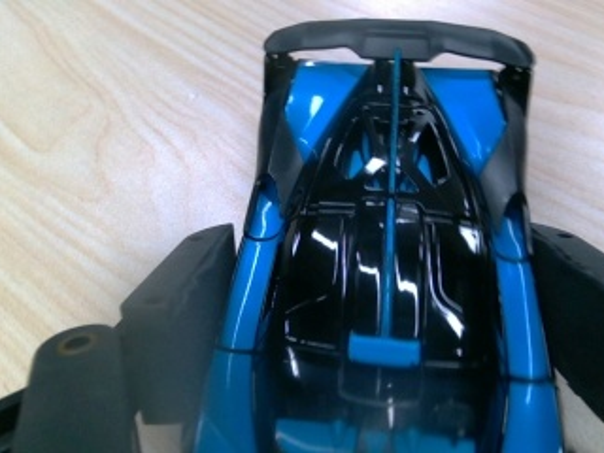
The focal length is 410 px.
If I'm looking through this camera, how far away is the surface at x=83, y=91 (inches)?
About 6.0in from the camera.
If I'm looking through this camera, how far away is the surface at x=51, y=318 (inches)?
About 4.3in from the camera.
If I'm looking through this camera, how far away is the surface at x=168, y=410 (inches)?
About 2.7in from the camera.
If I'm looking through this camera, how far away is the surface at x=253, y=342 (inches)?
About 2.9in from the camera.
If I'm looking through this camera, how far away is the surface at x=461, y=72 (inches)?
About 3.4in from the camera.
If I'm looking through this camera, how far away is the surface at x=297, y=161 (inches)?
About 3.3in from the camera.
